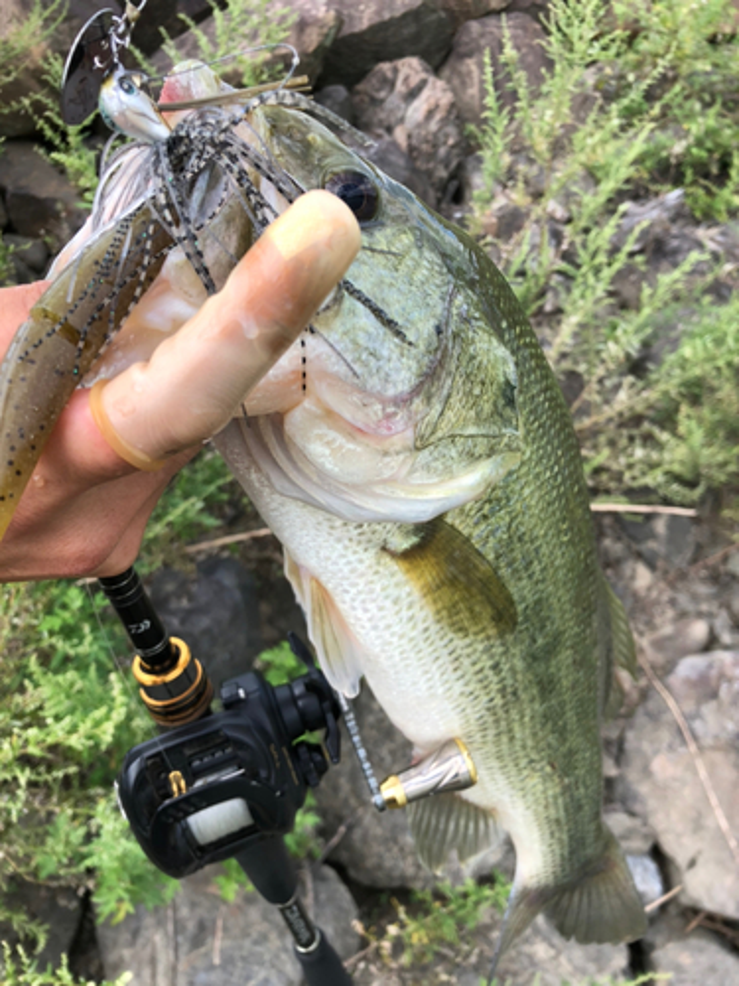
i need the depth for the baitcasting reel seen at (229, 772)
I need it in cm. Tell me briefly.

The range from the camera to the baitcasting reel seen at (229, 772) is 33 centimetres.

